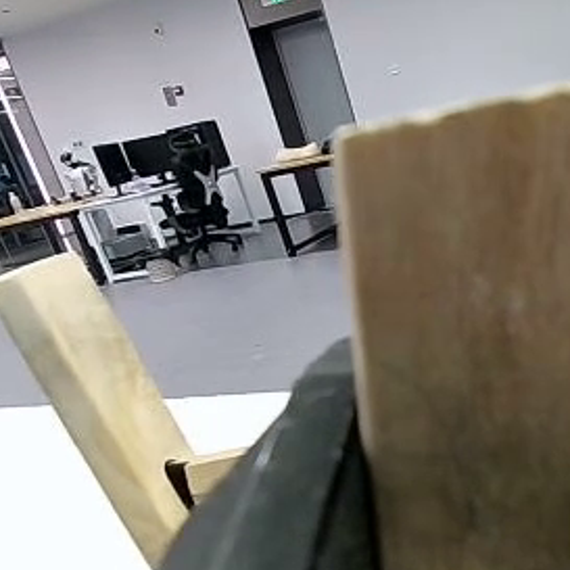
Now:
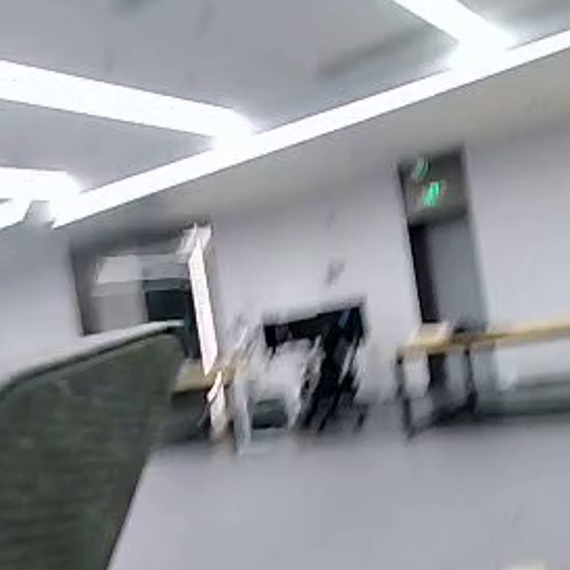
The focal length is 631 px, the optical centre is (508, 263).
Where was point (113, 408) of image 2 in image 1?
on the gripper
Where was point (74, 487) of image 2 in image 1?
on the gripper
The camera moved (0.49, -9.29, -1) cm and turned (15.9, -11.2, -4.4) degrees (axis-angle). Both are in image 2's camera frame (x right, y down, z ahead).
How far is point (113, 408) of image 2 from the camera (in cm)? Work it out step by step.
Match in image 1: it moves with the camera, so can't triangulate
Estimated depth ≈ 7.3 cm
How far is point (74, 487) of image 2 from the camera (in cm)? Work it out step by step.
Match in image 1: it moves with the camera, so can't triangulate
Estimated depth ≈ 6.6 cm
